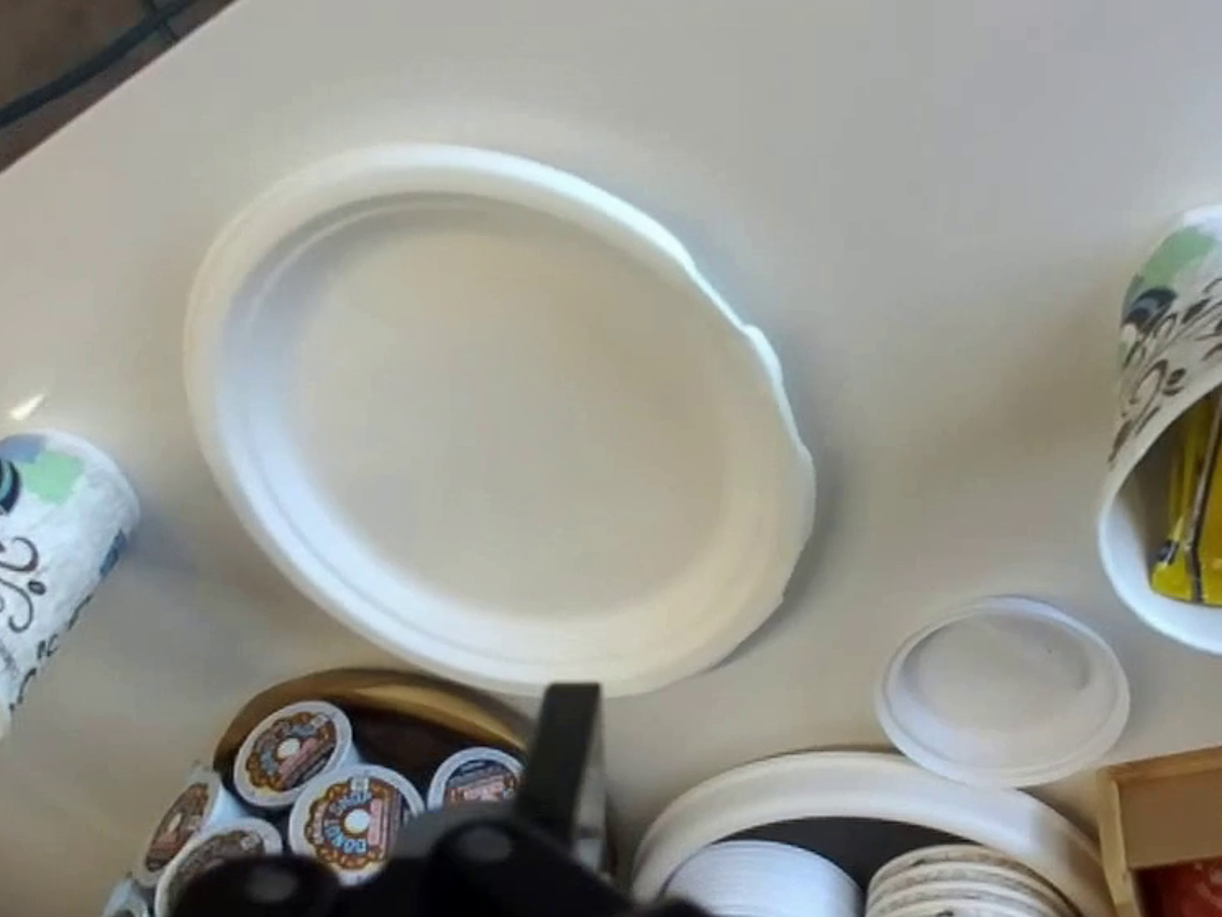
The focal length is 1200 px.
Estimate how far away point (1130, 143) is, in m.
0.332
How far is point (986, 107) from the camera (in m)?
0.334
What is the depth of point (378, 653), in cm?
51.9
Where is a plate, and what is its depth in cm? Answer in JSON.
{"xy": [507, 453], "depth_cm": 43.6}
